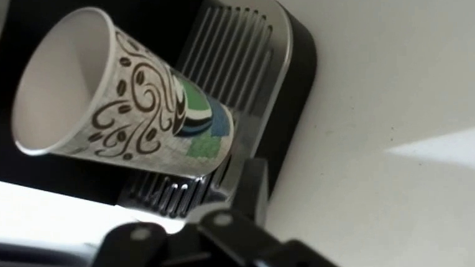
the cup aperture needed (cm) = 7.4
range to the cup (cm) = 25.5
